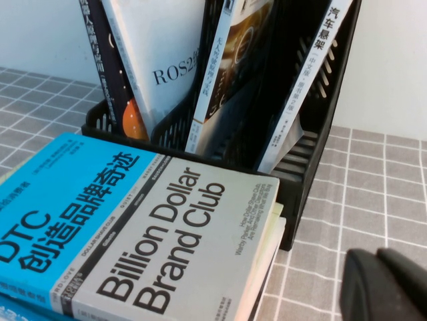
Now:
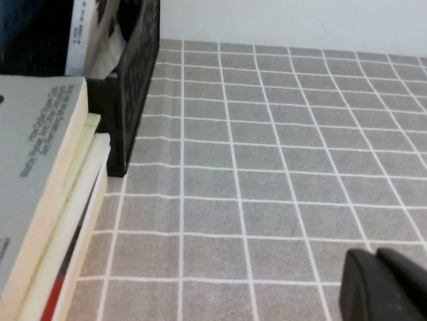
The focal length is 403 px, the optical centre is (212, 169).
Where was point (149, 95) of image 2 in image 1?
[315, 179]
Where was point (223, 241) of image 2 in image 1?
out of view
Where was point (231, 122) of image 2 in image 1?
[388, 216]
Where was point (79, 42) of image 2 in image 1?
[275, 145]
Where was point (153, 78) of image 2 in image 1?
[320, 163]
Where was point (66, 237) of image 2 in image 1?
[252, 299]
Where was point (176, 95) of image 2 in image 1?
[339, 182]
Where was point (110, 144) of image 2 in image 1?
[285, 226]
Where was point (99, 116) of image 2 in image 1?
[282, 206]
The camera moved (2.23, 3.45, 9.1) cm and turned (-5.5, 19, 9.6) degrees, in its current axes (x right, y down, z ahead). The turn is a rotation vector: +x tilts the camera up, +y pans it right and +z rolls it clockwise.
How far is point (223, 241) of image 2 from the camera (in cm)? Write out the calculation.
Same point in image 1: out of view, so can't triangulate
Estimated depth ≈ 30.7 cm
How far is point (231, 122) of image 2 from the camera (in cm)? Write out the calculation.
Same point in image 1: (388, 216)
Lens distortion: small
Without the rotation = (388, 216) rotated by (5.5, -19, -9.6) degrees = (246, 158)
Parallax in y = 158 − 122 = 36 px
Pixels from centre = 158 − 169 = -11 px
Depth = (focal length × move down − pixels from centre × move ahead) / parallax = (403 × 3.45 − (-11) × 9.1) / 36 = (1390.35 − (-100.1)) / 36 = 1490.45 / 36 = 41.4 cm
